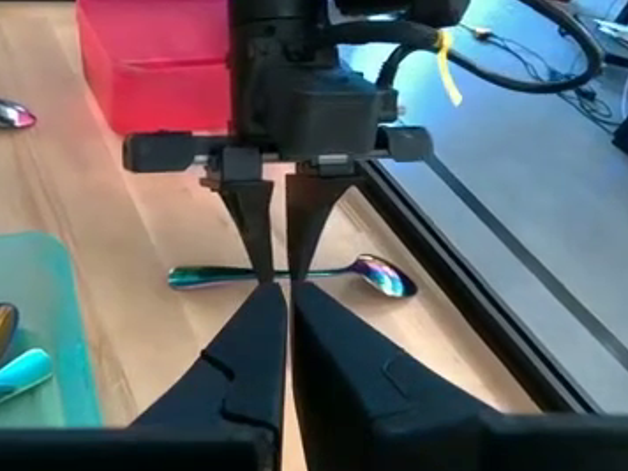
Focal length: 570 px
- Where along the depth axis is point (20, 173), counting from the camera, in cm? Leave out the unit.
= 37.1
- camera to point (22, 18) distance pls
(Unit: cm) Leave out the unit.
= 50.4
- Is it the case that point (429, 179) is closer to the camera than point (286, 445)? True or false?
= False.
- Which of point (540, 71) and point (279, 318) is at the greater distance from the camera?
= point (540, 71)
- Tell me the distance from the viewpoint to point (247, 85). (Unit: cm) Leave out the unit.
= 30.9
